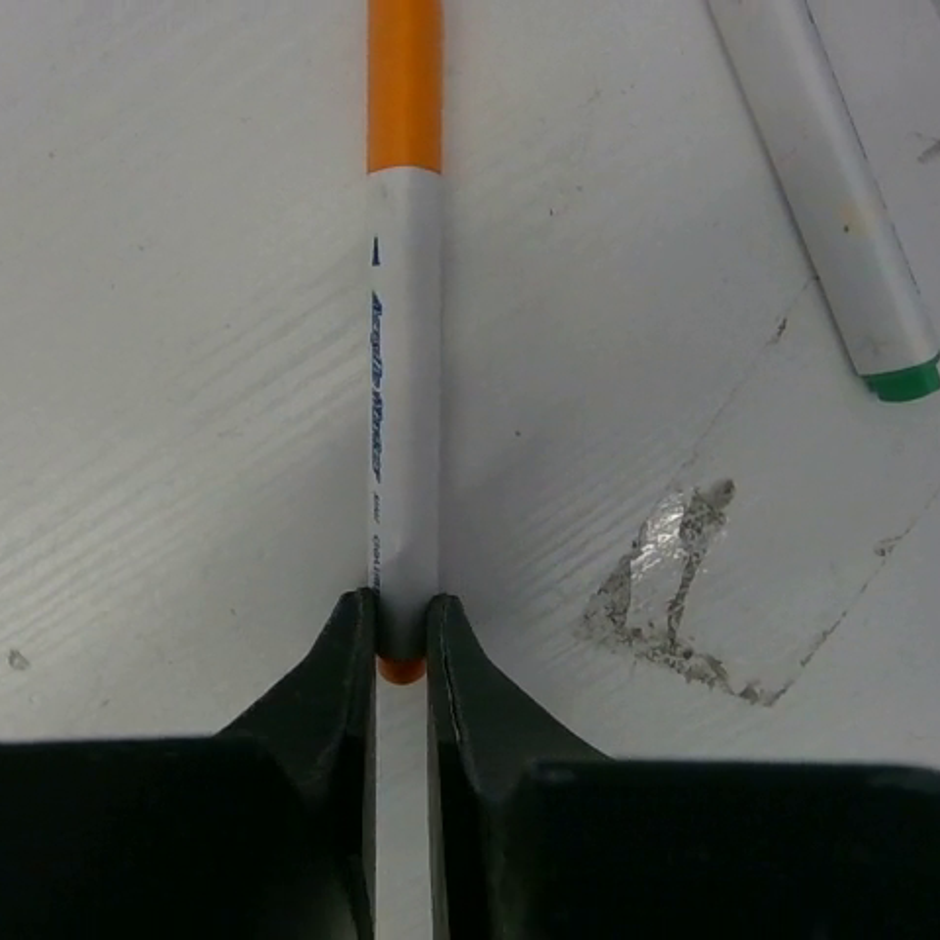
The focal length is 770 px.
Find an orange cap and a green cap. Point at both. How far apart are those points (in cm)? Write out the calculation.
Orange cap: pixel (390, 118), depth ≈ 12.8 cm
Green cap: pixel (909, 382), depth ≈ 13.3 cm
Difference across the image ≈ 10.0 cm
Depth difference = 13.3 - 12.8 = 0.5 cm
Distance = √(difference across the image² + depth difference²) = √(10.0² + 0.5²) = 10.0 cm
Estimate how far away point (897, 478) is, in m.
0.146
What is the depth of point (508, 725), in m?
0.083
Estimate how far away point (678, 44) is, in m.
0.128
